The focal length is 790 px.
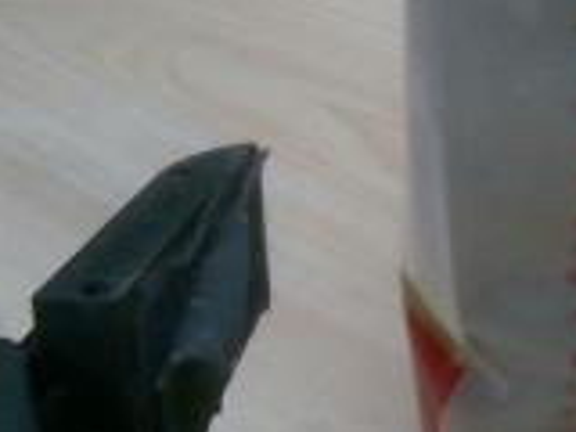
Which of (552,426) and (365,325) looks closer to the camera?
(552,426)

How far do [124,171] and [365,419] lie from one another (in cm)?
11.4

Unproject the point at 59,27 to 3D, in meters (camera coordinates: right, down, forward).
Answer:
(-0.084, -0.073, 0.317)

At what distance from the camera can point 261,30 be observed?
0.299 metres

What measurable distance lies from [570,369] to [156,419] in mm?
60

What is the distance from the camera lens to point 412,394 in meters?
0.180

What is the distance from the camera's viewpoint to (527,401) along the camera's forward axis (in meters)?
0.113

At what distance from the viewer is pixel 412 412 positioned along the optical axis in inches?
6.96

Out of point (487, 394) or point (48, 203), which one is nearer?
point (487, 394)

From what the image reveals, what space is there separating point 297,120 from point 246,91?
0.025m

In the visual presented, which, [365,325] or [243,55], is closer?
[365,325]

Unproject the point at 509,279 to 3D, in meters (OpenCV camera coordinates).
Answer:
(0.023, 0.007, 0.079)

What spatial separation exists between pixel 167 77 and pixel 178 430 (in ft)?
0.712

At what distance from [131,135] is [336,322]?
0.103 m

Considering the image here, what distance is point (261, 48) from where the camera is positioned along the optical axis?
289 millimetres

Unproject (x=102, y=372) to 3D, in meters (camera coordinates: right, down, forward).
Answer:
(-0.015, 0.013, 0.074)

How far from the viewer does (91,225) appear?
235 mm

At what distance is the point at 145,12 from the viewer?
31.8cm

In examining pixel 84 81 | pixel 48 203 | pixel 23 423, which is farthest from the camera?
pixel 84 81

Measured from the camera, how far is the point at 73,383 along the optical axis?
7.5 centimetres

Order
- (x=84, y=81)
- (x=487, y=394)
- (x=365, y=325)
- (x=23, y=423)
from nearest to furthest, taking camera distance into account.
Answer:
(x=23, y=423) < (x=487, y=394) < (x=365, y=325) < (x=84, y=81)

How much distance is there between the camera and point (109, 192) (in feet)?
0.800

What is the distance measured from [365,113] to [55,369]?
0.191 meters
